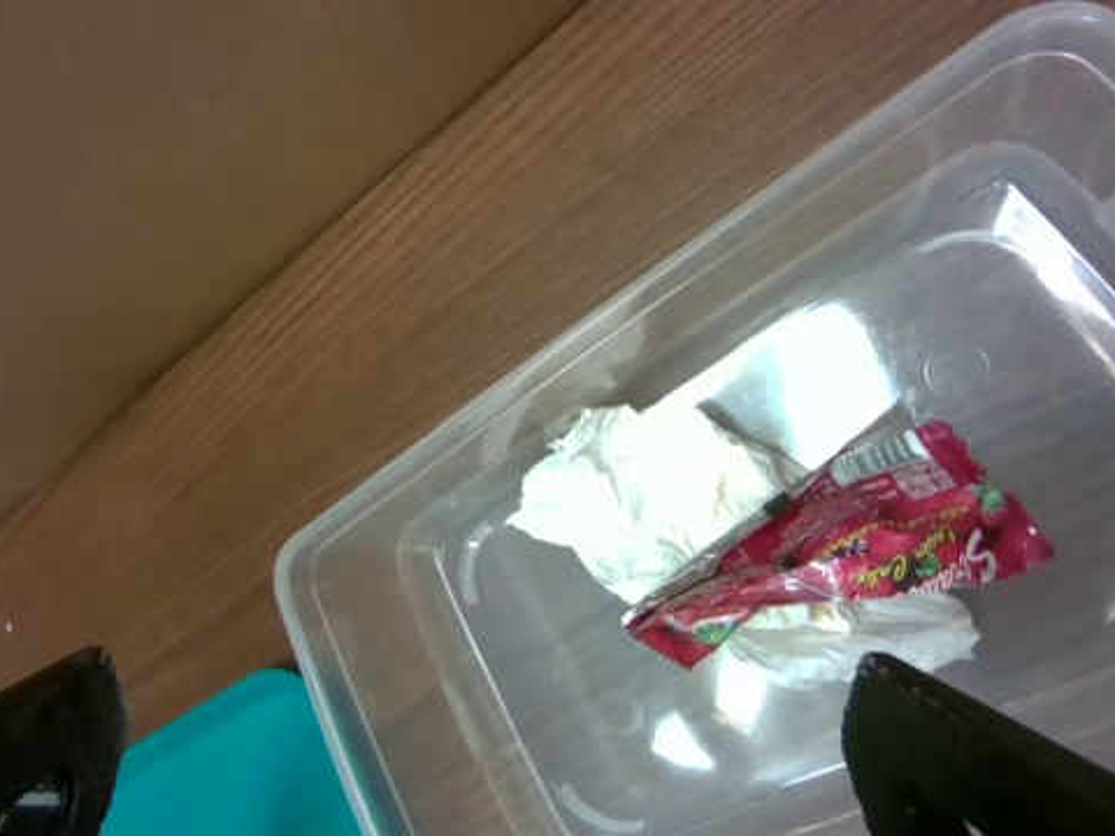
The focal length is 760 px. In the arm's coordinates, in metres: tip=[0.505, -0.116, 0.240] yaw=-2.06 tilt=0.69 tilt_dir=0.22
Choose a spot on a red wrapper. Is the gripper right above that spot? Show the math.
Red wrapper: pixel (897, 525)
Where the gripper would land: (738, 553)
Error right in the image: about 0.050 m
Error up in the image: about 0.011 m
Image right, in the arm's axes = (cos(yaw), sin(yaw)) = (cos(-2.06), sin(-2.06)) = (-0.470, -0.883)
Image up, in the arm's axes = (-sin(yaw), cos(yaw)) = (0.883, -0.470)
Move = error right * image right + error up * image up = 0.050 * (-0.470, -0.883) + 0.011 * (0.883, -0.470) = (-0.014, -0.049) m
Target = tip + move = (0.505, -0.116) + (-0.014, -0.049) = (0.491, -0.165) m
Distance to move = sqrt((-0.014)^2 + (-0.049)^2) = 0.051 m
Lined up (within 0.02 m)? 0.051 >= 0.02, so no
